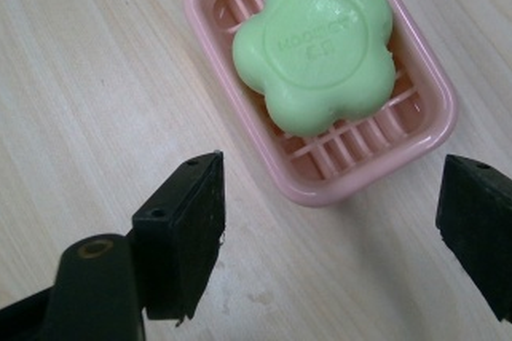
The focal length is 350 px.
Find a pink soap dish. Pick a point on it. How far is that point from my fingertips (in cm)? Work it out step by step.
Where the fingertips would meet: pixel (324, 176), depth ≈ 11.2 cm
Pink soap dish: pixel (324, 166), depth ≈ 15.9 cm
Ahead = object depth - fingertip depth = 15.9 - 11.2 = 4.7 cm
Right of the fingertips ≈ 0.4 cm
Down from the fingertips ≈ -0.1 cm
Straight-line distance = √(ahead² + right² + down²) = √(4.7² + 0.4² + (-0.1)²) = 4.7 cm
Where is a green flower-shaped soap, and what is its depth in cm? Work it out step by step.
Position in the image: (311, 54)
Edges: (233, 55), (384, 47)
Size in pixels = √((384 - 233)² + (55 - 47)²) = 151 px
Actual size ≈ 5.8 cm
Depth = focal length × actual size / size in pixels = 350 × 5.8 / 151 = 13.4 cm
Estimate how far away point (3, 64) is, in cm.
19.1
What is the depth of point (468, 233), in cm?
8.5
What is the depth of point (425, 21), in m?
0.18
